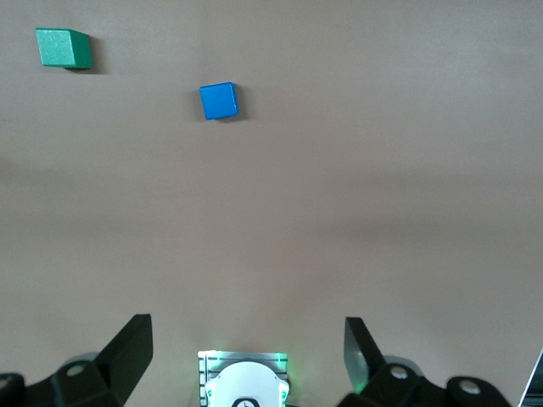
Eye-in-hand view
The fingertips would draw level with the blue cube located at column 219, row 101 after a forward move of 361 mm.
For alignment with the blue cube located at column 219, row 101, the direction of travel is left.
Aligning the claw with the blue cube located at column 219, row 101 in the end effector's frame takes 69 mm to the left and 178 mm up.
